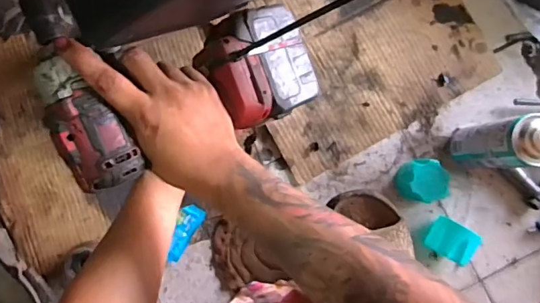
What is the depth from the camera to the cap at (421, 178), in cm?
68.6
